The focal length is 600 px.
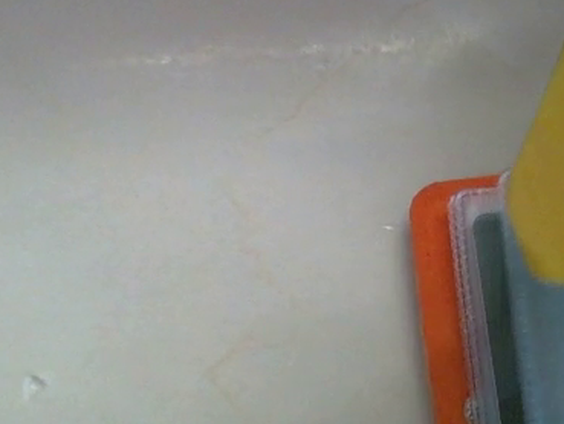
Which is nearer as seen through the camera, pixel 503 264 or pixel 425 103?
pixel 503 264

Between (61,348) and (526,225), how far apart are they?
0.105 m

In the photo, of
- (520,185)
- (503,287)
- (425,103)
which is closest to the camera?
(520,185)

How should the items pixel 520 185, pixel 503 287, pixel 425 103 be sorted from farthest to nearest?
pixel 425 103 > pixel 503 287 > pixel 520 185

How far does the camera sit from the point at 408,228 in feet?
0.465

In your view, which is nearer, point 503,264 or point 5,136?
point 503,264

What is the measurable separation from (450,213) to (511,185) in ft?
0.155

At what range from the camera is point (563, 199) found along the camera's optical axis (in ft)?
0.234

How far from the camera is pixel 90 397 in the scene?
0.136m

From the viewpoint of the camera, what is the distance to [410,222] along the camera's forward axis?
0.460ft

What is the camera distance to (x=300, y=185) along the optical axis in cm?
14.5

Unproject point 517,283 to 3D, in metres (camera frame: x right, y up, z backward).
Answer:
(0.050, -0.015, -0.124)

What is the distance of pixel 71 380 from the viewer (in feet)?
0.450

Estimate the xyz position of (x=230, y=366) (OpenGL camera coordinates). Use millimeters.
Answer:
(-12, -35, -136)

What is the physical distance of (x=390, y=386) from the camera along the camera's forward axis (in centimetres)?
13.4

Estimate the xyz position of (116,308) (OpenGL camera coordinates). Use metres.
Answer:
(-0.037, -0.022, -0.140)

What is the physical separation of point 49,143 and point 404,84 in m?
0.087

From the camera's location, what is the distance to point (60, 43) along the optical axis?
155mm

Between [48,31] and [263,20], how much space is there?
2.09 inches

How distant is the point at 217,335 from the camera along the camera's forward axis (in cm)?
13.8

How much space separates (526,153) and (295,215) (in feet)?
0.235

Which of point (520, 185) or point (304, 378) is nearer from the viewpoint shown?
point (520, 185)

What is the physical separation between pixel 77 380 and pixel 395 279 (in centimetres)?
7.5
